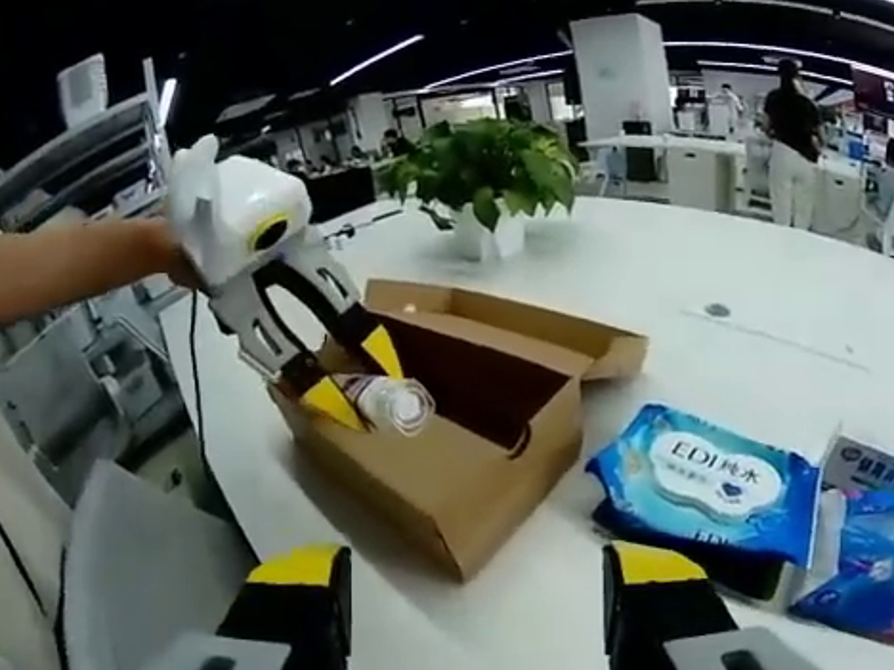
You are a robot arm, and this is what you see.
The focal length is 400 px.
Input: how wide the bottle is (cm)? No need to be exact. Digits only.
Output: 3
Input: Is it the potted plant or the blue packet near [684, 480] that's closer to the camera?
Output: blue packet
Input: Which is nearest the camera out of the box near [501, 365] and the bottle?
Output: bottle
